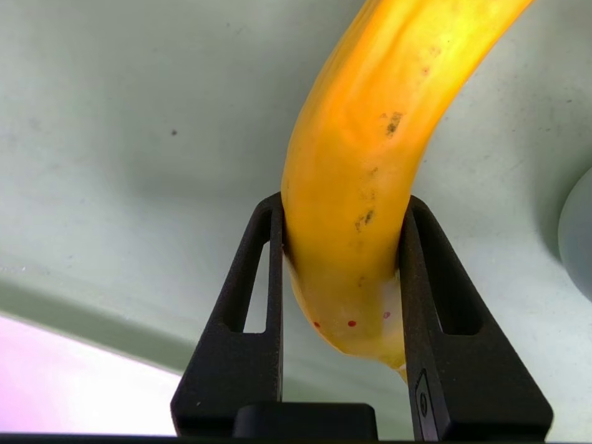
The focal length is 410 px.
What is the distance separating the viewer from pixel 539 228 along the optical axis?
15.2 cm

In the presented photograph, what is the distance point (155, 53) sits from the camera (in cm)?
13.3

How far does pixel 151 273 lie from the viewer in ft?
0.516

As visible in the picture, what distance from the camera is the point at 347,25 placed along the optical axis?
0.426 ft

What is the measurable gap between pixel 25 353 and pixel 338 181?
0.156 m

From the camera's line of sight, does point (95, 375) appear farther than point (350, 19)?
Yes

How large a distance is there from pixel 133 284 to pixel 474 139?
138 mm

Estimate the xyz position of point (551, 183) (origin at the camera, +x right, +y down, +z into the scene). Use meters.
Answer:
(0.094, -0.014, 0.146)

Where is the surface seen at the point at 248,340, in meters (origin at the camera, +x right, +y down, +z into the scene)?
(-0.010, 0.026, 0.088)

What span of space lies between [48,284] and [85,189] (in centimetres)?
4.4

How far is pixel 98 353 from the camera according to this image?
6.73 inches

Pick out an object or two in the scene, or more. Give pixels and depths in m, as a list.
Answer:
- banana [360,184]: 0.106 m

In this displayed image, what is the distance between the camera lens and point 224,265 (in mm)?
156

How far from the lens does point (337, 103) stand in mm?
99

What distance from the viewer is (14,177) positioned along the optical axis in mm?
146

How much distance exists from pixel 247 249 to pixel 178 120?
56mm

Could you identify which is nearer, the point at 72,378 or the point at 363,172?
the point at 363,172
